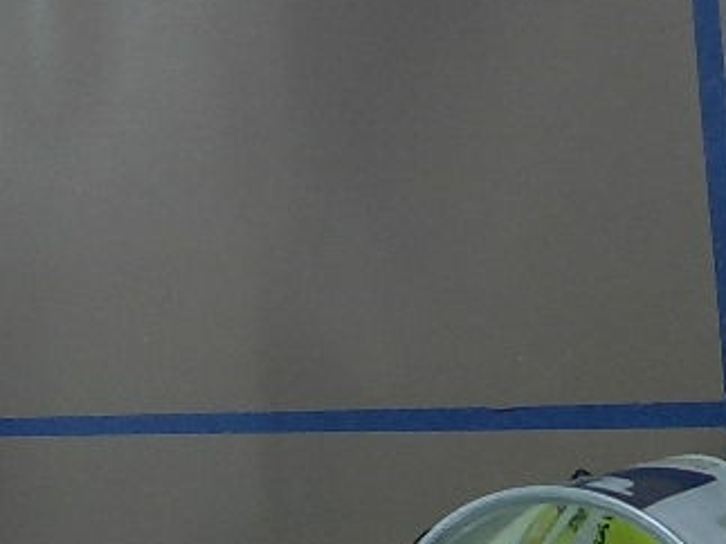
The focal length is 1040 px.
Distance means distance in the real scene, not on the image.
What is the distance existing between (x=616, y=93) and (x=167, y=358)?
248mm

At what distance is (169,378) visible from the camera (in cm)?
51.3

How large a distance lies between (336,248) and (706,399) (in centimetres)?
17.6

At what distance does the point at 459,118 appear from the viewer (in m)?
0.457

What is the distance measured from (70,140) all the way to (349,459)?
23.4 cm

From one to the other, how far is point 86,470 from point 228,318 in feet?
0.378

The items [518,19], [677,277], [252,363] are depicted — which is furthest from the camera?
[252,363]

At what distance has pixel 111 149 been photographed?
1.782 ft

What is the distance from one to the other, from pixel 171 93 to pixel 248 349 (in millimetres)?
139

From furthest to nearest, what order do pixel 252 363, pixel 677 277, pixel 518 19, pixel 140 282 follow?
pixel 140 282 > pixel 252 363 > pixel 518 19 > pixel 677 277

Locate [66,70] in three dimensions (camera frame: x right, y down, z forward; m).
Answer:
(-0.160, -0.108, 0.562)

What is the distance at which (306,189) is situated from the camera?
0.488 meters

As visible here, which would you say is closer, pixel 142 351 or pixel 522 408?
pixel 522 408

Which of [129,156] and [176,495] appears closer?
[176,495]

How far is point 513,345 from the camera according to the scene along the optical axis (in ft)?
1.431

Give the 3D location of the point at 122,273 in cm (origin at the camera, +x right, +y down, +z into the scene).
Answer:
(-12.4, 0.1, 53.3)

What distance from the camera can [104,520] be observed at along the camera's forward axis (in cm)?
52.3

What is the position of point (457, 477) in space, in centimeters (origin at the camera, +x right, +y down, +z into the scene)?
(4.0, 8.8, 44.1)

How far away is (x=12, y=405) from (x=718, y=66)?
39.1 centimetres

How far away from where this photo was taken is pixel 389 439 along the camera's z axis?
1.500 feet

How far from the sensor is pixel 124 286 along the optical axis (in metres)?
0.531

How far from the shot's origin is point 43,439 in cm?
54.6

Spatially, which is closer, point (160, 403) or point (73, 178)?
point (160, 403)
